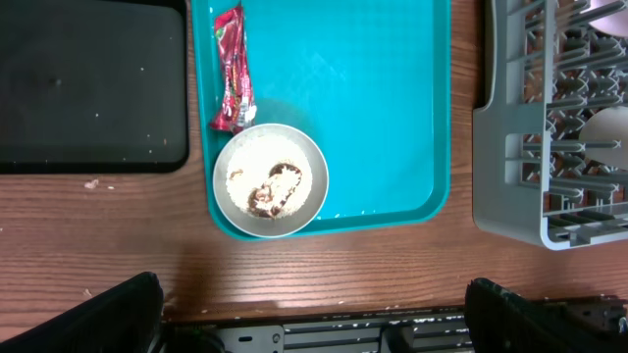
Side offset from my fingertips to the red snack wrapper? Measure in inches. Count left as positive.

3.3

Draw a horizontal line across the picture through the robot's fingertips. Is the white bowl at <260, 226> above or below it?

above

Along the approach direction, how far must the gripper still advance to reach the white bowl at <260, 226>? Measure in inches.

8.5

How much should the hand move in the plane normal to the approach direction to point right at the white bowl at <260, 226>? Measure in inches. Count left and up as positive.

[2.3, -5.0]

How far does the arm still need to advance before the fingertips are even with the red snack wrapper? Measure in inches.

9.9

